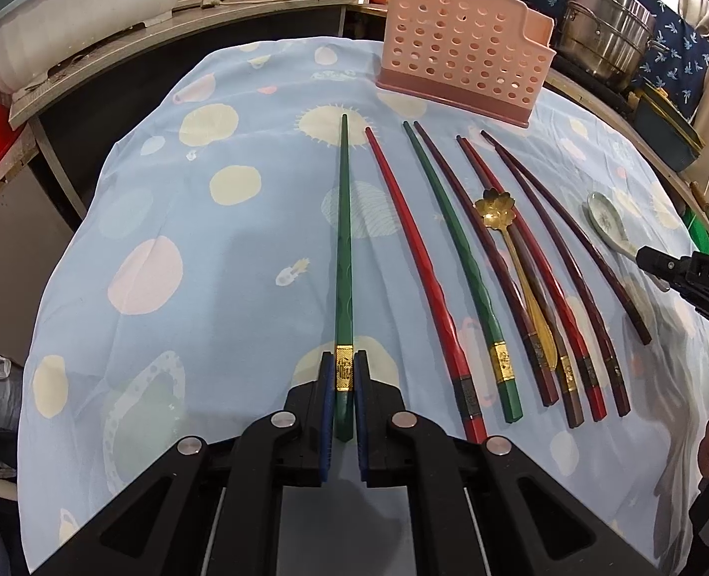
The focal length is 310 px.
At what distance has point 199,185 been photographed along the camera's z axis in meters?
0.173

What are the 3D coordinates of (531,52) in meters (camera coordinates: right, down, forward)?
(0.187, -0.241, 0.206)

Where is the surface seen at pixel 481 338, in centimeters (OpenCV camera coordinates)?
(6.4, 2.5, 14.4)

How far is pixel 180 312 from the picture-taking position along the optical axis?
5.06 inches

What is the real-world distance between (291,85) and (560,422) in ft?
1.129

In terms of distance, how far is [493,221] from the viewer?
18.4 cm

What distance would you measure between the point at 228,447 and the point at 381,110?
0.901 feet

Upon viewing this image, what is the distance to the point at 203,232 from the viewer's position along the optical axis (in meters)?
0.154

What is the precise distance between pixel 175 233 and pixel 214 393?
0.094 meters

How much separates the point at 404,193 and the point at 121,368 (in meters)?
0.190

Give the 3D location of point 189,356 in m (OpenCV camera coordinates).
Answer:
(-0.072, 0.031, 0.119)

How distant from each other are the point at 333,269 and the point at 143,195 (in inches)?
5.57

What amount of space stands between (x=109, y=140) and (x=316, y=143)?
2.266 ft

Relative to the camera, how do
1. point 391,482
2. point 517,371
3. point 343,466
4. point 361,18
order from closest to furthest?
1. point 391,482
2. point 343,466
3. point 517,371
4. point 361,18

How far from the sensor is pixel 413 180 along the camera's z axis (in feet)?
0.651

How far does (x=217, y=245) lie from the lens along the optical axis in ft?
0.494

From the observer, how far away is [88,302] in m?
0.121

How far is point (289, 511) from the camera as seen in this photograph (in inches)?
3.64

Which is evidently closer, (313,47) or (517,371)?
(517,371)

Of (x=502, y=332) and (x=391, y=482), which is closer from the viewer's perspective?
(x=391, y=482)

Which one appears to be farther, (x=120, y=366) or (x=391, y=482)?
(x=120, y=366)

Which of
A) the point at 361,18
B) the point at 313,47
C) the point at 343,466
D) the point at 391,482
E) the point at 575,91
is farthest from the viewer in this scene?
the point at 361,18

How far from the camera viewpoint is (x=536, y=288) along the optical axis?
16.1 centimetres
